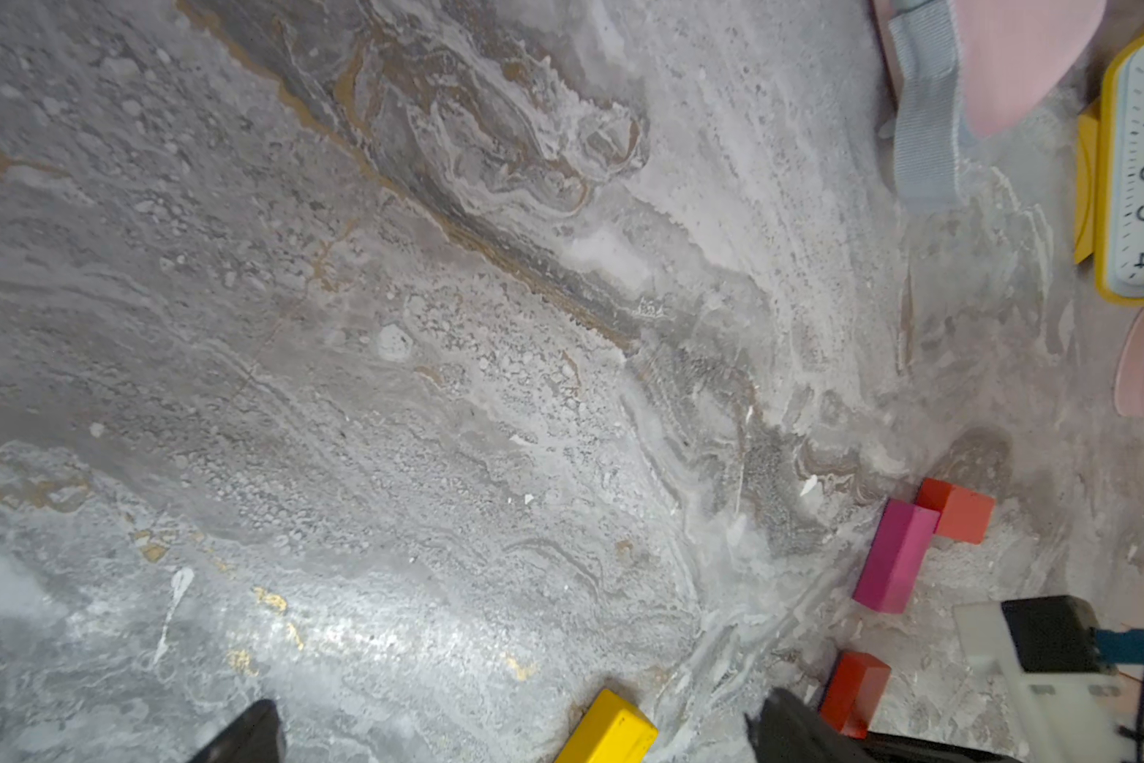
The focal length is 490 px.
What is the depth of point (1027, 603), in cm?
23.2
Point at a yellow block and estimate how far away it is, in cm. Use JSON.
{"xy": [609, 743], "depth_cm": 20.6}
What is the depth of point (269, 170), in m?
0.13
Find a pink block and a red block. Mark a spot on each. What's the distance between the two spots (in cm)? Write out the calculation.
Pink block: at (907, 527), depth ≈ 27.2 cm
Red block: at (863, 676), depth ≈ 28.4 cm
Gap in the image plane ≈ 8.4 cm
Depth gap = 28.4 − 27.2 = 1.2 cm
Total distance = √(gap in the image plane² + depth gap²) = √(8.4² + 1.2²) = 8.5 cm
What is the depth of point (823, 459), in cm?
24.8
